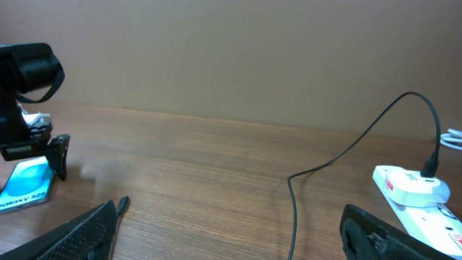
To push the phone near (26, 192) off the nearer of the photo's left and right edges, which side of it do I poke, left or right?
right

Going by the picture, should the phone near (26, 192) be shifted left or right to make it less off-centre?
right

Someone who gets it wrong says the white adapter near (416, 196) is on which side of the gripper in the camera view, right or left?
left

